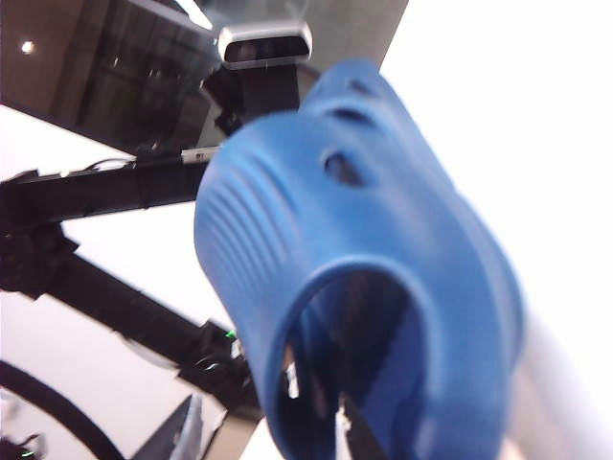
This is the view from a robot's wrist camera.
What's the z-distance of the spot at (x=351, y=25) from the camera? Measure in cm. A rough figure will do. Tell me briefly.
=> The camera is separated from the spot at (x=351, y=25) by 303 centimeters.
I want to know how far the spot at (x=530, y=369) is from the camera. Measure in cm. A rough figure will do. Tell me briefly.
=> The z-distance from the camera to the spot at (x=530, y=369) is 23 centimeters.
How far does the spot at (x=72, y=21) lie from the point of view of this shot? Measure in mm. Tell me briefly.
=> The spot at (x=72, y=21) lies at roughly 3318 millimeters from the camera.
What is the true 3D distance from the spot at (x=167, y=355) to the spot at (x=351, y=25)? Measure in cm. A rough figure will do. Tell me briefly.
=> Straight-line distance, the spot at (x=167, y=355) to the spot at (x=351, y=25): 297 centimeters.
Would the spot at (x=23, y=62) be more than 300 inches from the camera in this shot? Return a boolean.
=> false
